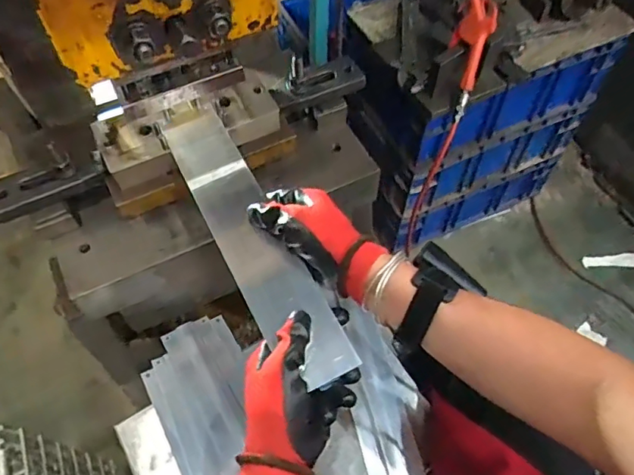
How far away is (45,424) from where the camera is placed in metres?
1.153

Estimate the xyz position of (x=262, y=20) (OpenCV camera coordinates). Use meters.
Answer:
(-0.045, -0.179, 0.434)

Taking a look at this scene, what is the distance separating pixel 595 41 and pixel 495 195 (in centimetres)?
45.0

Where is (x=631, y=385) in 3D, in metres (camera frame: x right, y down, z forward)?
(0.216, 0.102, 0.360)

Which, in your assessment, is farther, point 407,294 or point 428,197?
point 428,197

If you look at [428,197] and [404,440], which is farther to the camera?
[428,197]

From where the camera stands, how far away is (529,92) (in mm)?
1109

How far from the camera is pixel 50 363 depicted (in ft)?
3.995

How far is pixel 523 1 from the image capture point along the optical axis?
1.166m

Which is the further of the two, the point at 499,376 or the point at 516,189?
the point at 516,189

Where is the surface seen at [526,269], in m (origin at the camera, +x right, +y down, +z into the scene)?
(0.567, 0.087, 1.419)

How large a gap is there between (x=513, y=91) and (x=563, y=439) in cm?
82.5

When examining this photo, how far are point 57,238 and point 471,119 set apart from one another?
2.719 feet

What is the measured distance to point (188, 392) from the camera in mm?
607

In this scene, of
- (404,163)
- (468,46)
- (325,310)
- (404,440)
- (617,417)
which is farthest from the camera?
(404,163)

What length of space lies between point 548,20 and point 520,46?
151 millimetres

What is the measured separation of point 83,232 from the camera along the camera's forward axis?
1.854ft

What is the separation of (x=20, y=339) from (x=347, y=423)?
3.139ft

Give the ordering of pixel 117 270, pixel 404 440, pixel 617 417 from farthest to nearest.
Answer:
1. pixel 404 440
2. pixel 117 270
3. pixel 617 417

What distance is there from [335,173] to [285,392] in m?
0.333

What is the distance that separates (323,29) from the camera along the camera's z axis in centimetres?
103.0

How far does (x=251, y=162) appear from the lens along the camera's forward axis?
619mm

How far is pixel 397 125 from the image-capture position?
108.5 cm
